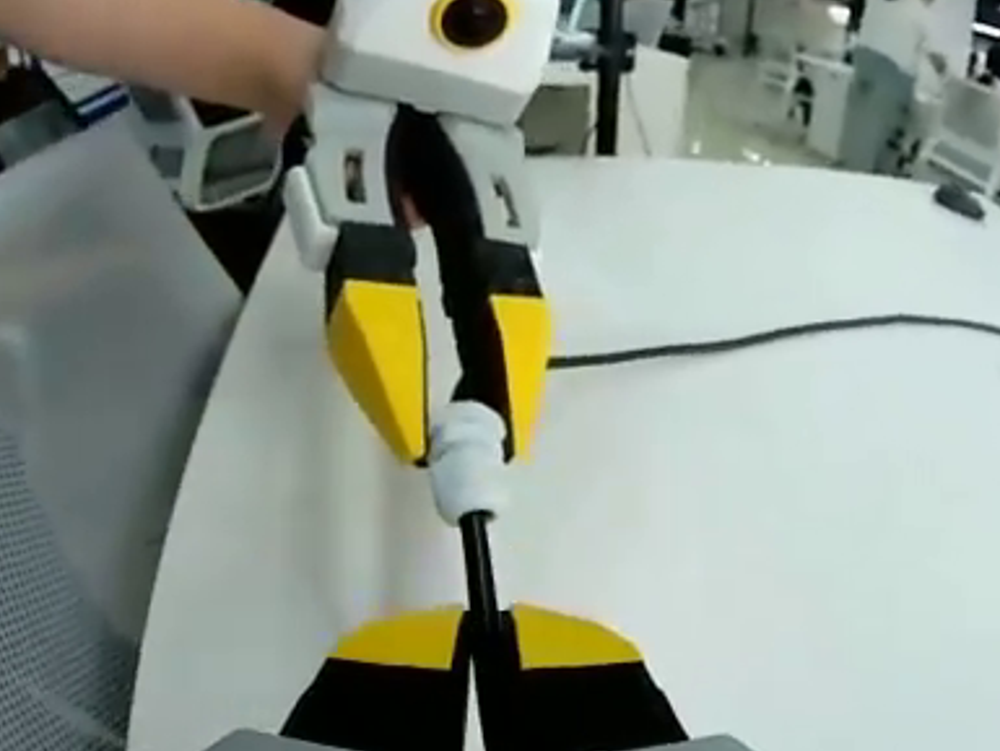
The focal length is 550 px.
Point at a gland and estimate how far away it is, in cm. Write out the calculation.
Position in the image: (466, 453)
Opposite edges: (426, 464), (504, 459)
Size in the image = sqrt((504 - 426)^2 + (464 - 459)^2) = 78 px
True size: about 1.9 cm
Distance from the camera = focal length * true size / size in the image = 550 * 1.9 / 78 = 13.4 cm
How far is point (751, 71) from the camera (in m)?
4.213
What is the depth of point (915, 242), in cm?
46.6
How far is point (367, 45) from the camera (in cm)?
15.6
